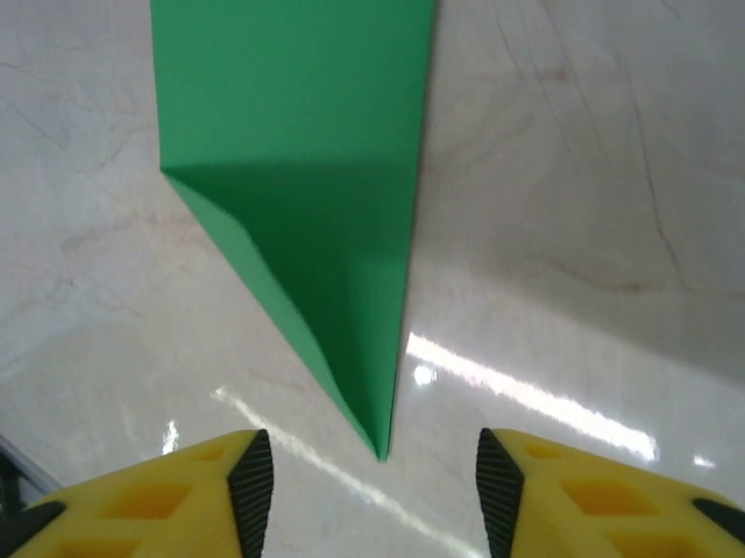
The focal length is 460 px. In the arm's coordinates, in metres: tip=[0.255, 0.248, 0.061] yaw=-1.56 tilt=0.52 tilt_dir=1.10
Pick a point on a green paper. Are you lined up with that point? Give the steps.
Green paper: at (291, 99)
Spot straight below the gripper: (453, 359)
Error right in the image ≈ -0.053 m
Error up in the image ≈ 0.079 m
Image right, in the arm's axes = (cos(yaw), sin(yaw)) = (cos(-1.56), sin(-1.56)) = (0.011, -1.000)
Image up, in the arm's axes = (-sin(yaw), cos(yaw)) = (1.000, 0.011)
Move = error right × image right + error up × image up = -0.053 × (0.011, -1.000) + 0.079 × (1.000, 0.011) = (0.078, 0.054) m
Target = tip + move = (0.255, 0.248) + (0.078, 0.054) = (0.333, 0.302) m
Length of the move = √(0.078² + 0.054²) = 0.095 m
Lined up (within 0.02 m)? 0.095 ≥ 0.02, so no
